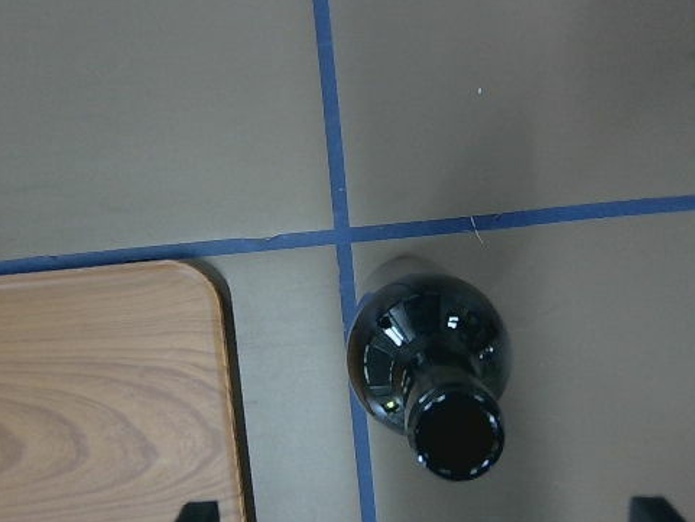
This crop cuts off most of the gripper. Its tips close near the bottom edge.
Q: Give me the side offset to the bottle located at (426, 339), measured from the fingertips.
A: 0.012 meters right.
